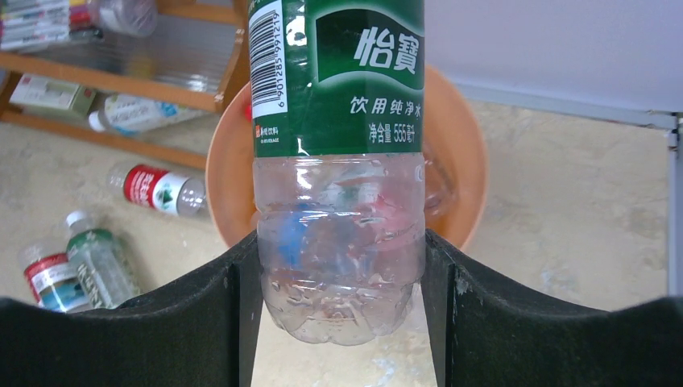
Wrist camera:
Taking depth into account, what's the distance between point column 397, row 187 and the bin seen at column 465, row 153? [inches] 8.7 in
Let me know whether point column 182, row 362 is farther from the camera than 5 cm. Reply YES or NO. YES
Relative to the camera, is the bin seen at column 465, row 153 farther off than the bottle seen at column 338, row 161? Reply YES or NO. YES
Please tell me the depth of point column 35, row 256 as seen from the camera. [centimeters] 48.5 cm
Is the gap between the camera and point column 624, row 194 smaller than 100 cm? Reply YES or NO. YES
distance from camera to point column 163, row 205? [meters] 0.495 m
